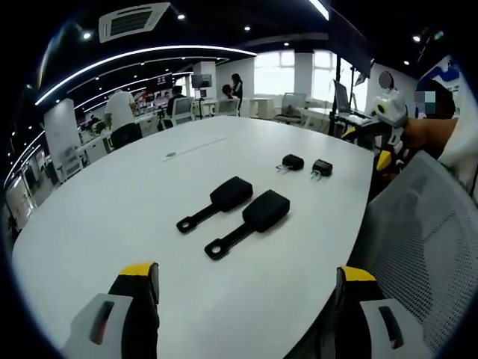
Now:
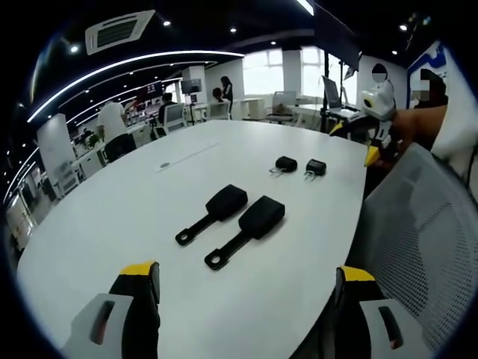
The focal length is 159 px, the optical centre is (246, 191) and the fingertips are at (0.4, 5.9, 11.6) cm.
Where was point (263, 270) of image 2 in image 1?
[264, 263]
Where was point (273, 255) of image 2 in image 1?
[276, 249]
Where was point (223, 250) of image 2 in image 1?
[225, 240]
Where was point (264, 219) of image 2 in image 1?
[268, 213]
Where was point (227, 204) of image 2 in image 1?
[231, 195]
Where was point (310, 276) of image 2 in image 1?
[311, 274]
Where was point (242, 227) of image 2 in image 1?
[245, 219]
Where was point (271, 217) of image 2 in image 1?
[276, 211]
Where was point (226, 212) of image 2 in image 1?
[230, 203]
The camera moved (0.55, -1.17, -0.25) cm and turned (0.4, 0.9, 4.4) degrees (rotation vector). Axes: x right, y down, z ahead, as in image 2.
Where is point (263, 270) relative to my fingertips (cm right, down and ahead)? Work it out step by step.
In image 1: (264, 263)
Lens distortion: small
Without the rotation = (264, 263) rotated by (-0.4, -0.9, -4.4) degrees = (267, 263)
Disparity in y = 263 - 270 = -7 px, too small to triangulate
Estimated depth ≈ 19.6 cm
Right of the camera ≈ 2.3 cm
Down from the camera ≈ 10.8 cm
From the fingertips = (right, down, depth) - fingertips = (2.3, 10.8, 19.6) - (0.4, 5.9, 11.6) = (1.9, 4.9, 8.0) cm
Between the fingers? no
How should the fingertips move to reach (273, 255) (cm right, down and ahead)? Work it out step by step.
In image 1: (276, 249)
Lens distortion: small
Without the rotation = (276, 249) rotated by (-0.4, -0.9, -4.4) degrees = (278, 248)
Disparity in y = 248 - 255 = -7 px, too small to triangulate
Estimated depth ≈ 21.4 cm
Right of the camera ≈ 4.0 cm
Down from the camera ≈ 9.3 cm
From the fingertips = (right, down, depth) - fingertips = (4.0, 9.3, 21.4) - (0.4, 5.9, 11.6) = (3.6, 3.4, 9.8) cm
Between the fingers? no
